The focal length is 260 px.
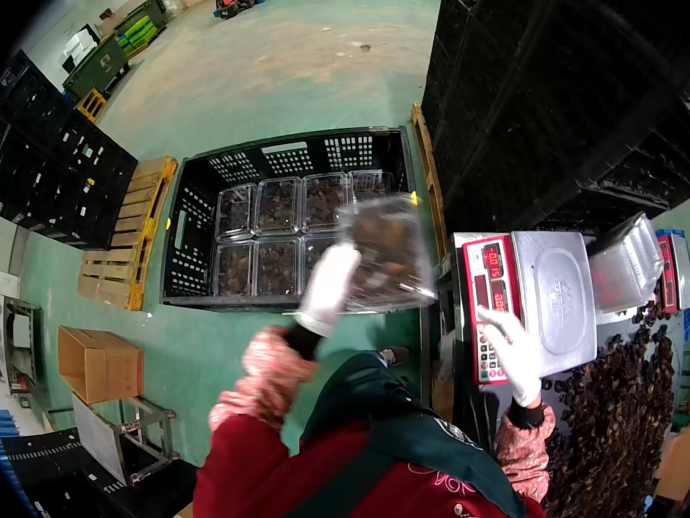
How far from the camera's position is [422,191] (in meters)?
1.435

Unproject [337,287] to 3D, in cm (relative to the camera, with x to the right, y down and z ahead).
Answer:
(-1.0, 4.0, 37.1)

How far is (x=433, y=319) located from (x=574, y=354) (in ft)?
2.384

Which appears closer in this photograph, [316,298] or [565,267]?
[316,298]

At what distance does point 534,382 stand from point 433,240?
112.0 cm

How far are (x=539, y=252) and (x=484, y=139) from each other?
489 millimetres

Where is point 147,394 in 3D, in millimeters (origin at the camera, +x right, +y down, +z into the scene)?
(-1426, 934, 1295)

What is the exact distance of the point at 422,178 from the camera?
57.30 inches

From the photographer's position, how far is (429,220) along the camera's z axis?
1.362 m

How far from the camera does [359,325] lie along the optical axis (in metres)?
1.280

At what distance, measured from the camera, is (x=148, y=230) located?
1.485 meters

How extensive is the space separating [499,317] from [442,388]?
2.632 feet

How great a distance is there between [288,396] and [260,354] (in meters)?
0.076

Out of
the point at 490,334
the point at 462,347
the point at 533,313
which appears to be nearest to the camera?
the point at 490,334

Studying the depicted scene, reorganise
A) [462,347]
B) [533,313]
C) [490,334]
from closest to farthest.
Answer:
[490,334]
[533,313]
[462,347]

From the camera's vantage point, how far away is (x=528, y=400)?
260mm

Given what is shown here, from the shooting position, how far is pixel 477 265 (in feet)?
1.602

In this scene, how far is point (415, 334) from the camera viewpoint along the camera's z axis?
1238 millimetres

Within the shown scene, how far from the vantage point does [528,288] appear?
40.2cm

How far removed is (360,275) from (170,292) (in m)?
0.474

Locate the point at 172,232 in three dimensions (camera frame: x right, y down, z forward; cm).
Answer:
(-42.5, -7.0, 54.8)

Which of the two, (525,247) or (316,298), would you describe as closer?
(316,298)
